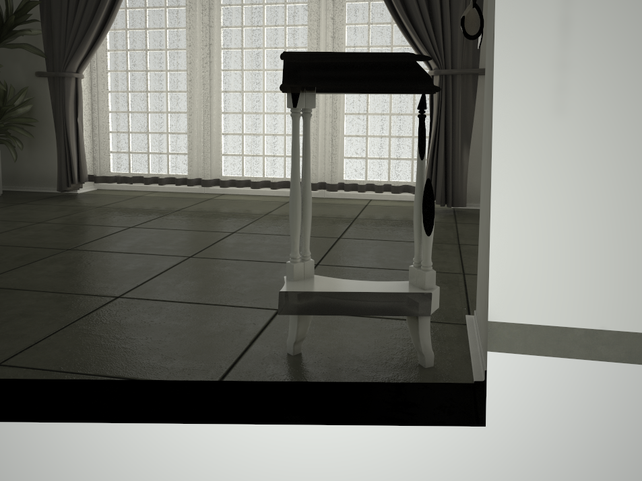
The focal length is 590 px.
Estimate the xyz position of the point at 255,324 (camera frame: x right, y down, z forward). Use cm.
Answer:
(-20, 26, 186)

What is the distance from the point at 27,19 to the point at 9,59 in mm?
366

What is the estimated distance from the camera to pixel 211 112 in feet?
14.3

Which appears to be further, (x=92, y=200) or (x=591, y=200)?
(x=92, y=200)

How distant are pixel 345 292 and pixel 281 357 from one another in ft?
0.79

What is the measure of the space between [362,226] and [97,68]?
99.4 inches

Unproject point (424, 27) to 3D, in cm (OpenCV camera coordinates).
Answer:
(67, -137, 373)

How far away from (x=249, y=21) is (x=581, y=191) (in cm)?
313

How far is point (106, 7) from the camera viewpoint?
4154 mm

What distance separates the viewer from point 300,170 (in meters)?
4.36

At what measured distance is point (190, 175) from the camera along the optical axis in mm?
4475

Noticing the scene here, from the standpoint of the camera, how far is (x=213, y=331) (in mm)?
1803

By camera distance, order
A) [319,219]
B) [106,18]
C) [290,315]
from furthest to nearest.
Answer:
[106,18] > [319,219] > [290,315]

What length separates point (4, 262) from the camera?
2.58 m

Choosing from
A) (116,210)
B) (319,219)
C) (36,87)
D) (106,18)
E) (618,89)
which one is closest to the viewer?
(618,89)

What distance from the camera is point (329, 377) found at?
4.94 feet

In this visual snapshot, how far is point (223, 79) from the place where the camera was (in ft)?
14.0

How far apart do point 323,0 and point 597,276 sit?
9.85ft

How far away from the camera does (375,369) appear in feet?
5.10

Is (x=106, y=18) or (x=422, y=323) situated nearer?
(x=422, y=323)

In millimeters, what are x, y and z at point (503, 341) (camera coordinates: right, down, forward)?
(575, 316, 1926)

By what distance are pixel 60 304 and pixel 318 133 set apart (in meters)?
2.56
